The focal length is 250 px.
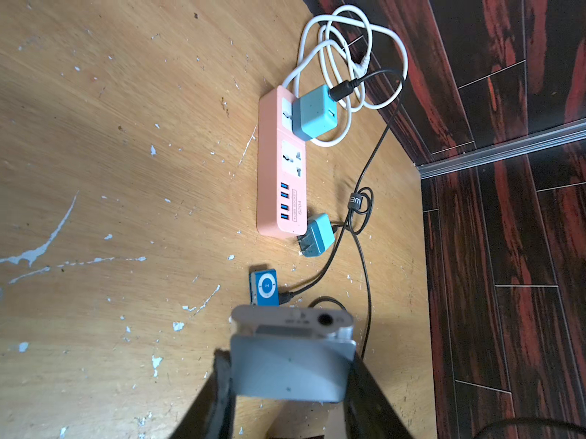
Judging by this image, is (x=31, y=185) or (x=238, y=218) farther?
(x=238, y=218)

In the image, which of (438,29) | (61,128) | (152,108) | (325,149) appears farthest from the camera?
(438,29)

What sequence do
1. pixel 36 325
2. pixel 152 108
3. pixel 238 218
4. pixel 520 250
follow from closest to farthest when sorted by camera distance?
pixel 36 325 → pixel 152 108 → pixel 238 218 → pixel 520 250

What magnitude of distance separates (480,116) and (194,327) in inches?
30.40

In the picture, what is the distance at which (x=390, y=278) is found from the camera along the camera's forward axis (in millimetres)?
514

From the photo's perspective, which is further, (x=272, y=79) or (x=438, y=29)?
(x=438, y=29)

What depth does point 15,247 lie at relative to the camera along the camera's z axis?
0.428 ft

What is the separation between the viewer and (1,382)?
0.120 metres

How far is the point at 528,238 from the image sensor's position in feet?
2.093

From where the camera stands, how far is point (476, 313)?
2.130 feet

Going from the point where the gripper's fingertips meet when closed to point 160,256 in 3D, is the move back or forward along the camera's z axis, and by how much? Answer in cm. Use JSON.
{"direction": "forward", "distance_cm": 9.2}

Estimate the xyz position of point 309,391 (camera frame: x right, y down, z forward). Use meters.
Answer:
(0.005, 0.054, 0.083)

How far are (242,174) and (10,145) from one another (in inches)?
6.48

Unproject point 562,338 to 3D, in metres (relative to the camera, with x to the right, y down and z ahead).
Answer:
(0.578, 0.240, 0.546)

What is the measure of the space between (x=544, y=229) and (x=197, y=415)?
33.44 inches

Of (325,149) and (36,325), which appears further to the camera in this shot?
(325,149)

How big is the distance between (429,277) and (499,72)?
498 millimetres

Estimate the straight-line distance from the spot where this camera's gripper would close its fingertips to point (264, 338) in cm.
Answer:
2.4

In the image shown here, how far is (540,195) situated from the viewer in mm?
651

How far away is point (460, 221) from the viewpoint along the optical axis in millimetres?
745

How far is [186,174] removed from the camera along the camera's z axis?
0.696 feet

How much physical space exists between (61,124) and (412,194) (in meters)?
0.745

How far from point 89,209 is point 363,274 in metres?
0.383

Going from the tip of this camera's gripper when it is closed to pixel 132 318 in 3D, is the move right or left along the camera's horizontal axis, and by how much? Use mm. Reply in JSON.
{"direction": "left", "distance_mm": 109}

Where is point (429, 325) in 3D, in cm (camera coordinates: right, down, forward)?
(35.3, 25.9, 65.5)

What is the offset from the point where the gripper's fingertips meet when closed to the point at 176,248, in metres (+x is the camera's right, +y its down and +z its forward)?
(-0.092, -0.029, 0.102)

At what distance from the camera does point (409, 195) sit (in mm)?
692
